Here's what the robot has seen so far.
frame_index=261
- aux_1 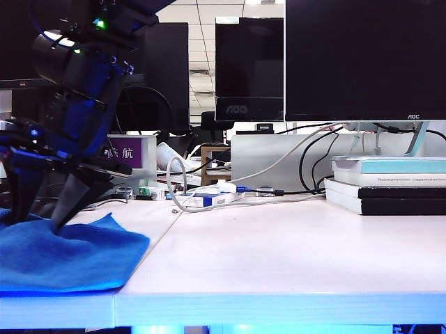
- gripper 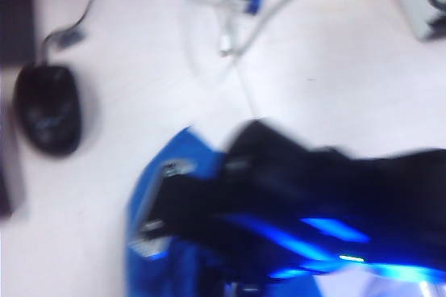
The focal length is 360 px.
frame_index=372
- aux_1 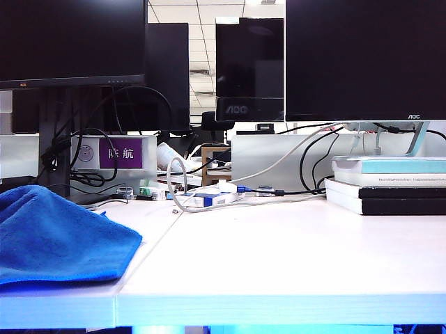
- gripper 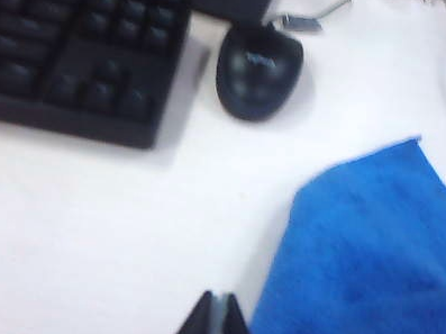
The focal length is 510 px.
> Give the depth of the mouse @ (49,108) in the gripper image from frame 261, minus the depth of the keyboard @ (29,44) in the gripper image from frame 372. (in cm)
7.4 centimeters.
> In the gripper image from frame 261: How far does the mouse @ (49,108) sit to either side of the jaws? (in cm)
Left by 21.4 centimeters.
